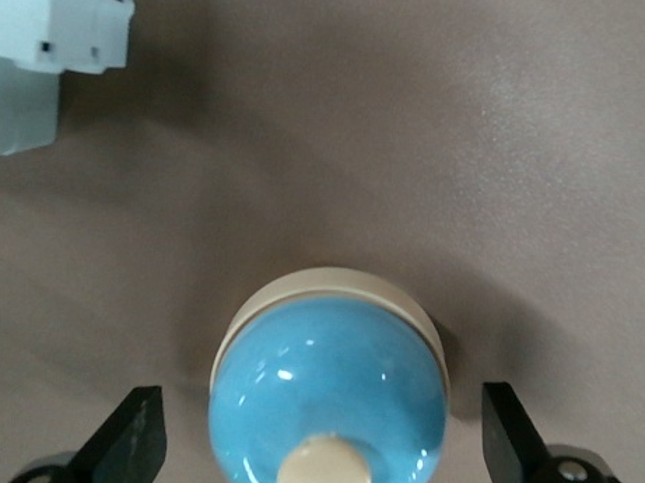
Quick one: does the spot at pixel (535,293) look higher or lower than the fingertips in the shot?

higher

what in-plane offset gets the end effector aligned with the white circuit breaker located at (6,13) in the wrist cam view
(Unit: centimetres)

left by 5 / up by 10

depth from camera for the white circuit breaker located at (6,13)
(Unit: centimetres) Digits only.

10

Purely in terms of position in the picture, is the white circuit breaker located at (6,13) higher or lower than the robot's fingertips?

higher

